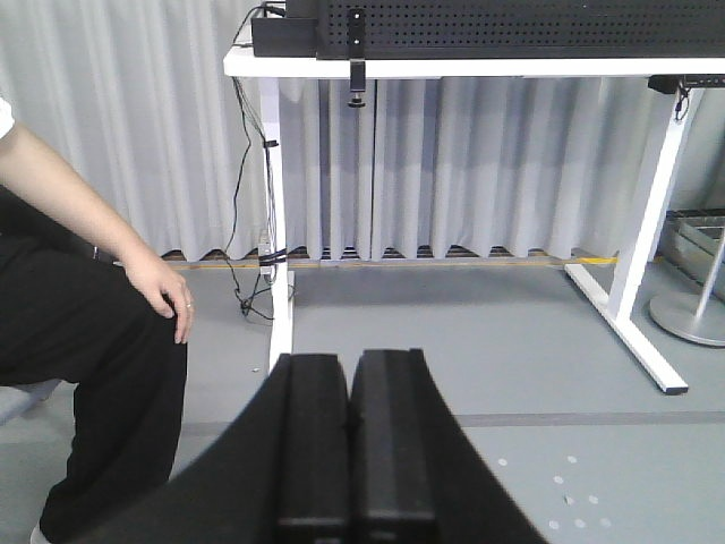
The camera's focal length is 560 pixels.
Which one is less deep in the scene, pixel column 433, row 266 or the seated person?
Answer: Closer: the seated person
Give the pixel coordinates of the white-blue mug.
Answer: This photo doesn't show any white-blue mug.
